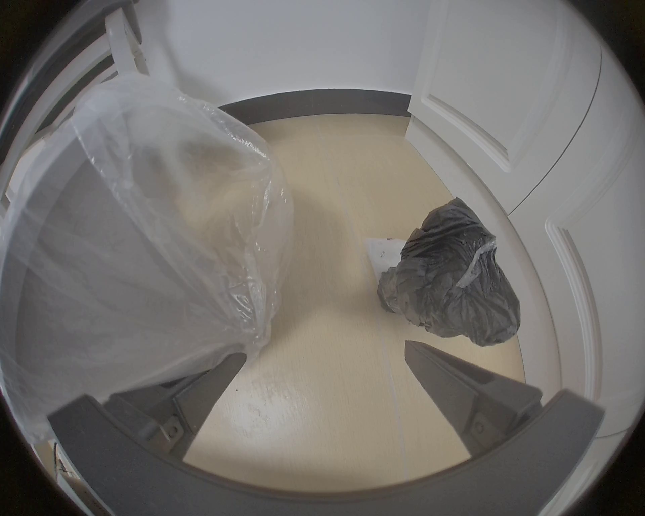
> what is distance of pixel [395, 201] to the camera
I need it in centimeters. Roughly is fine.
32 cm
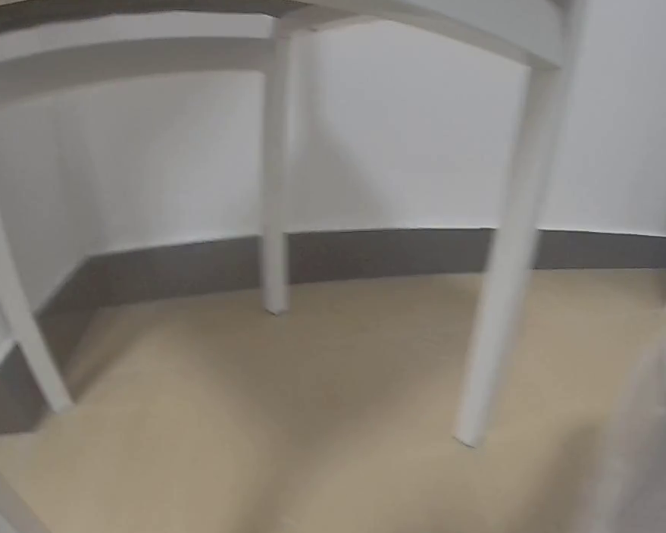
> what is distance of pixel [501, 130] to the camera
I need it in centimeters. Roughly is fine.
65 cm
